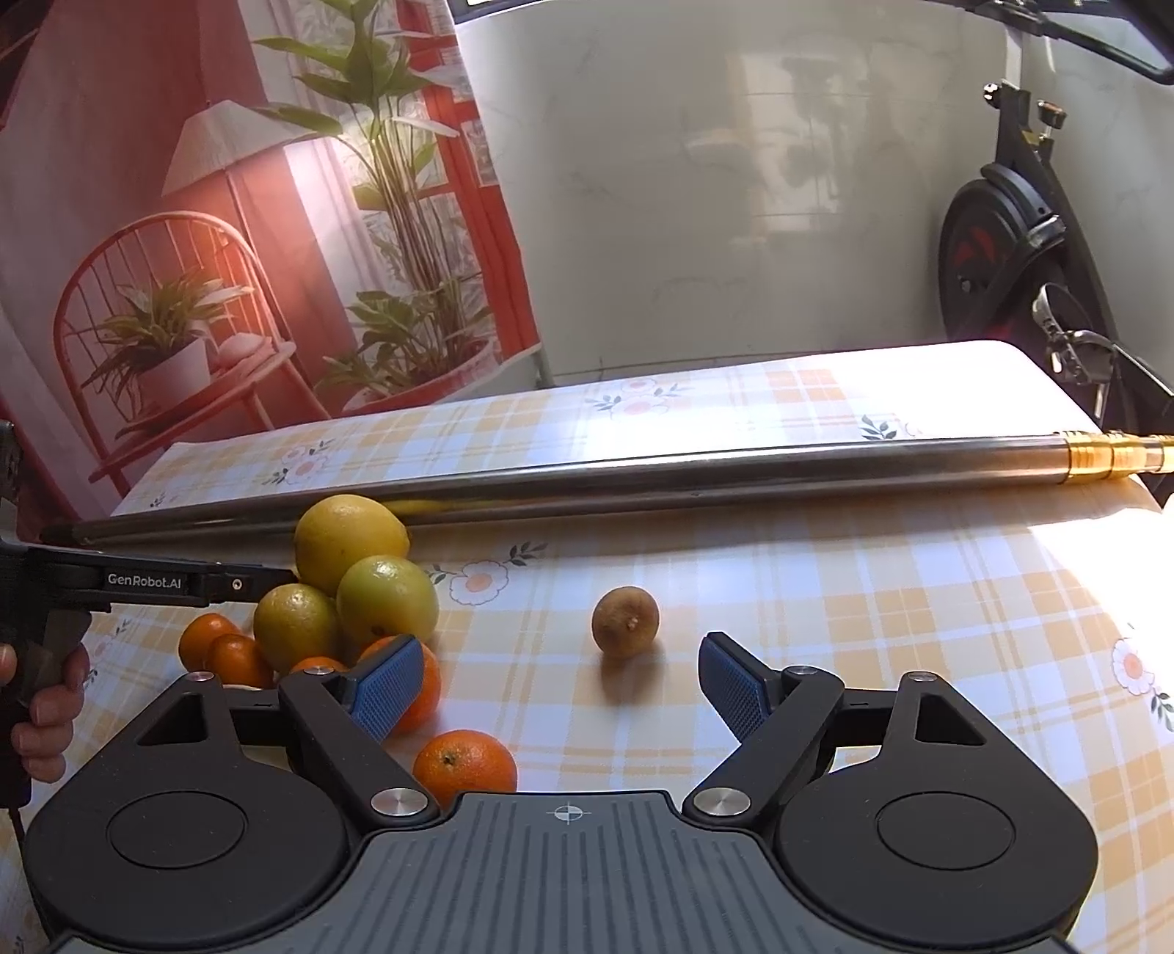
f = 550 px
A curtain drawn across the picture starting from the right side would cover which first, the lemon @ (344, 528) or the brown fruit @ (625, 621)?
the brown fruit

If the lemon were moved halfway toward the brown fruit @ (625, 621), would it then be right of the brown fruit @ (625, 621) in the camera's view?
no

